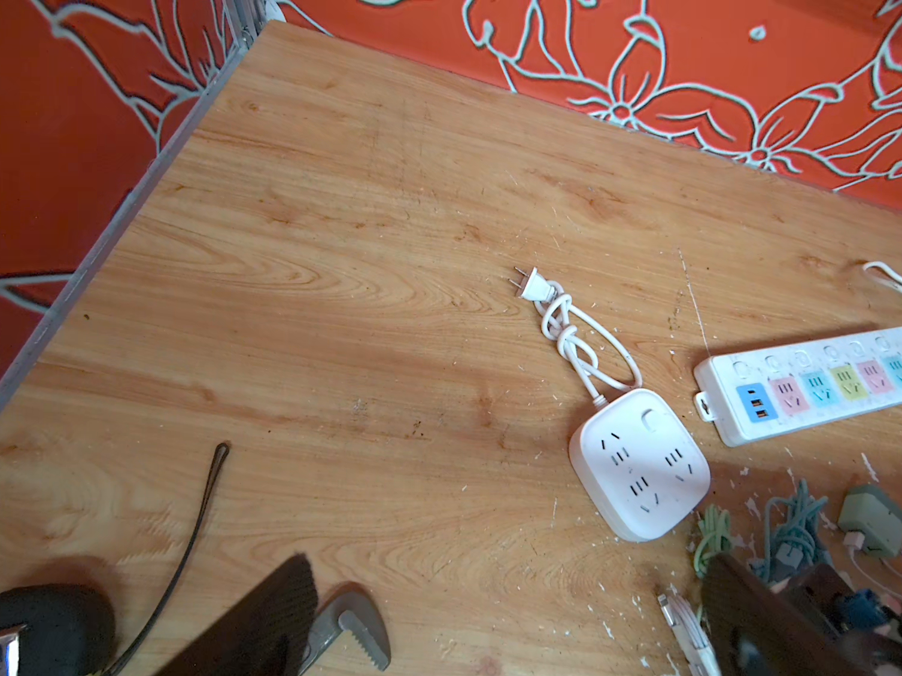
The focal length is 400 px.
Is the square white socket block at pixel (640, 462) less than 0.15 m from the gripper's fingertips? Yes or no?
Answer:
No.
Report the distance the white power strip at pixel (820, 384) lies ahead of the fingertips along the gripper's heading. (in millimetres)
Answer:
285 mm from the fingertips.
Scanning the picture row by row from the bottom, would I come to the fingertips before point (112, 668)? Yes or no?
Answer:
No.
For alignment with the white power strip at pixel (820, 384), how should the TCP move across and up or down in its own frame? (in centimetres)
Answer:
It's 32.2 cm to the right and 13.0 cm down in the gripper's frame.
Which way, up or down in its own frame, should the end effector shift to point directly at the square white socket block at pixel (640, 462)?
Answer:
The gripper should go down.
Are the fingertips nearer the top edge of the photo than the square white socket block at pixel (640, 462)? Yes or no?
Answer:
No.
